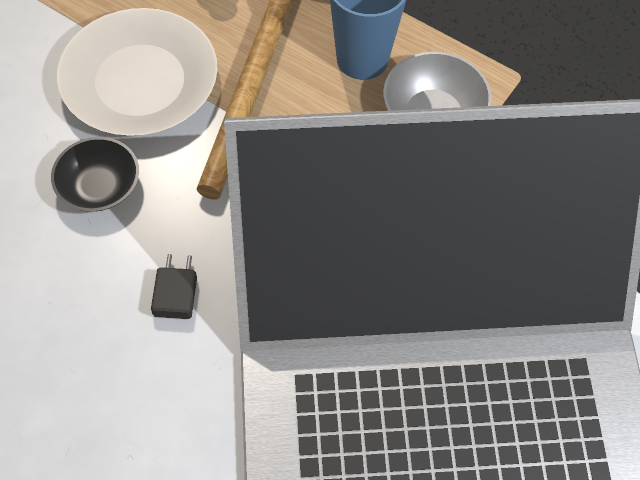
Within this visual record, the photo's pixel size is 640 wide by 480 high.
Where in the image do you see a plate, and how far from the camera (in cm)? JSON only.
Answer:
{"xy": [137, 71], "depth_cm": 106.3}

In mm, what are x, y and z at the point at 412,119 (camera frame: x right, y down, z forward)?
(75, -98, 816)

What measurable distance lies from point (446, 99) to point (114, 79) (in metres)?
0.349

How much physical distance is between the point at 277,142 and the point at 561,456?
362 mm

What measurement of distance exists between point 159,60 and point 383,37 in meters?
0.244

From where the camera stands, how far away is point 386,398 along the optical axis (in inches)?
34.89

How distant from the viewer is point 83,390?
899mm

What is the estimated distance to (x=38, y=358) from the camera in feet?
2.993

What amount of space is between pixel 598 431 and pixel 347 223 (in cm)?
28.4

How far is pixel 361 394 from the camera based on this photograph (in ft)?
2.912

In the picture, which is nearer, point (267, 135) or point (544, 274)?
point (267, 135)

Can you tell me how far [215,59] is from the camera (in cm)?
105.1

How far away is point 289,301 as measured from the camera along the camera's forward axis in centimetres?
88.5

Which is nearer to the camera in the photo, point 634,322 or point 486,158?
point 486,158

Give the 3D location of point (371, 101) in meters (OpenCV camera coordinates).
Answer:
(0.054, -0.145, 1.055)

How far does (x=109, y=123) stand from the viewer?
1018 millimetres

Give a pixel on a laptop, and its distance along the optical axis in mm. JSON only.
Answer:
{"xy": [438, 292], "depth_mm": 891}

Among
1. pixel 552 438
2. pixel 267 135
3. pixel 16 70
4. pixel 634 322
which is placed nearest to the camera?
pixel 267 135

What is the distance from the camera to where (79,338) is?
0.922 metres
